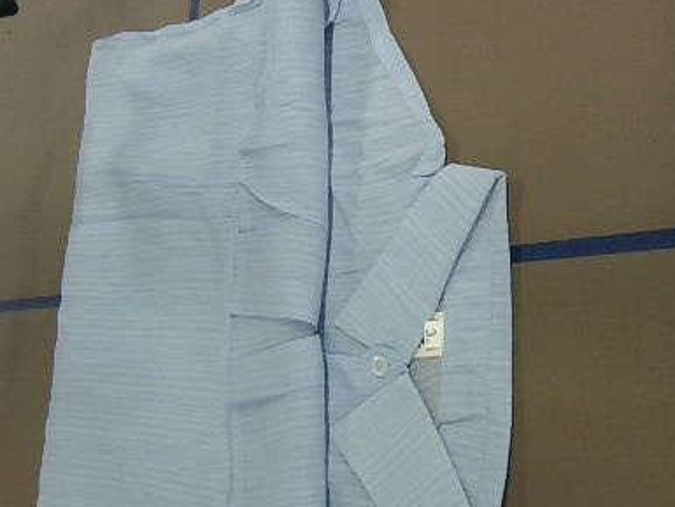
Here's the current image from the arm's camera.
Of the surface at (x=263, y=155) and the surface at (x=41, y=148), the one farther from the camera is the surface at (x=41, y=148).
The surface at (x=588, y=293) lies at roughly 0.403 meters from the camera.
In camera coordinates, the surface at (x=202, y=209) has a depth of 0.597 meters.
From the lens, the surface at (x=367, y=195) is about 0.506 meters away.
